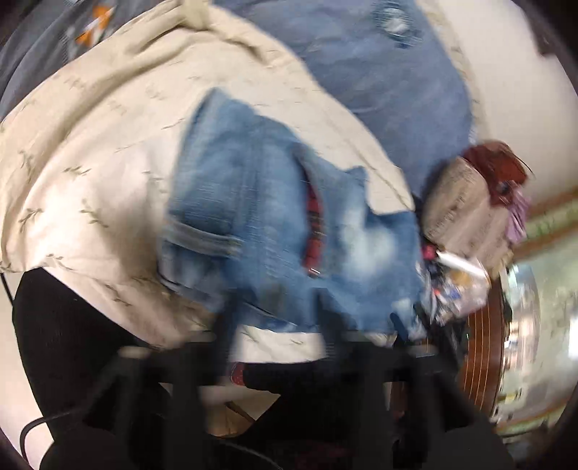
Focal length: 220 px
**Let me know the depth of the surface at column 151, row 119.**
Around 166 mm.

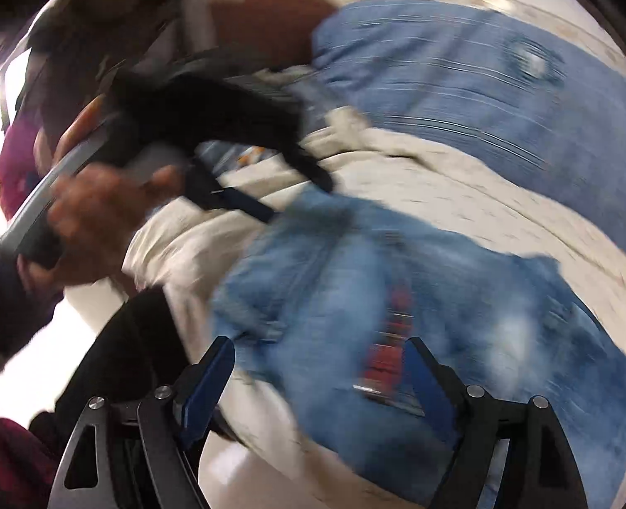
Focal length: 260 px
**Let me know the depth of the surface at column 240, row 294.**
Around 169 mm.

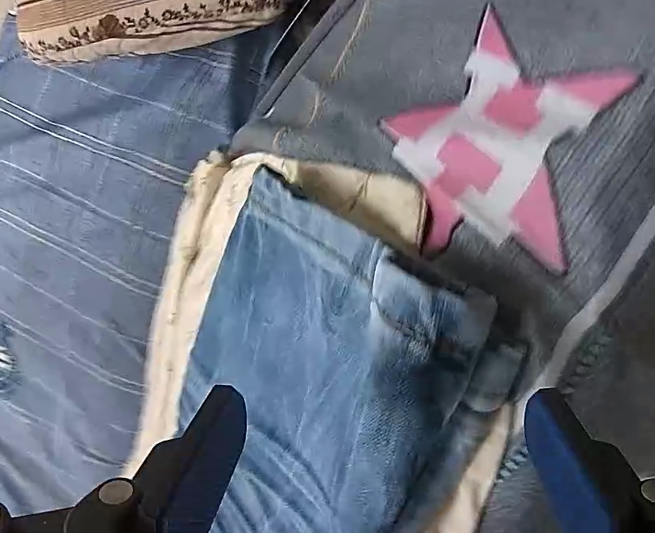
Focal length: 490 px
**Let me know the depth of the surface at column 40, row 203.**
Around 588 mm.

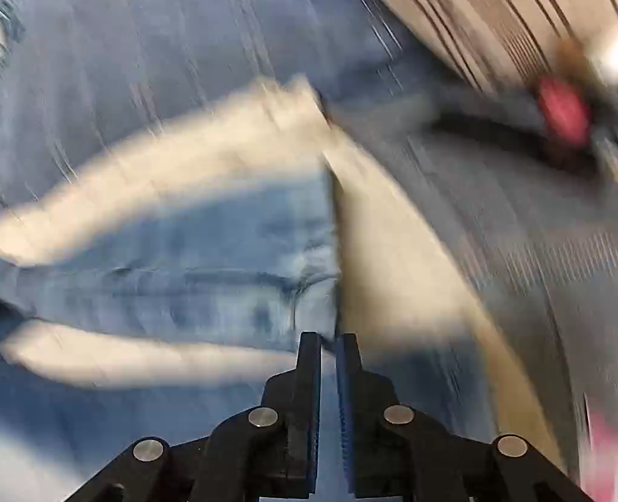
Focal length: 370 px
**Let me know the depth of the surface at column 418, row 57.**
Around 384 mm.

